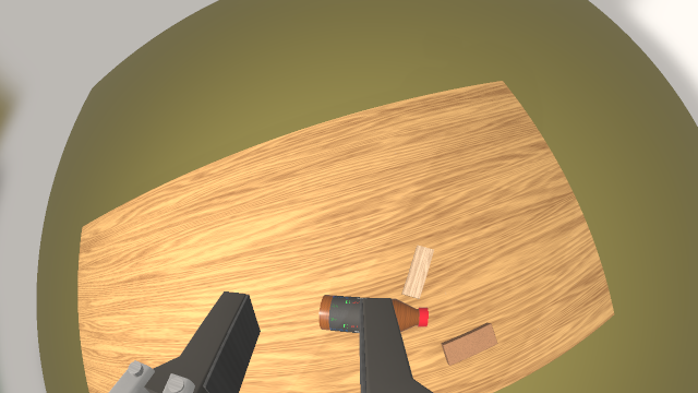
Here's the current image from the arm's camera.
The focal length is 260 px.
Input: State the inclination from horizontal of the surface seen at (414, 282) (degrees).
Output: 0 degrees
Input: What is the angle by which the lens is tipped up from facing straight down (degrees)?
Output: 24 degrees
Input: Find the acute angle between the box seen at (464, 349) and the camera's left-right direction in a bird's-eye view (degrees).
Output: 17 degrees
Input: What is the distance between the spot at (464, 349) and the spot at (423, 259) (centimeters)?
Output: 16.2 cm
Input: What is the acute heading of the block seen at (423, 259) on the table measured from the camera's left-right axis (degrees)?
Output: 70 degrees
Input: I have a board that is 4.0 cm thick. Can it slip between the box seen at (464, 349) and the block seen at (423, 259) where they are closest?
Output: yes
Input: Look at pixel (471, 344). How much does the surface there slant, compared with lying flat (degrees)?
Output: 0 degrees
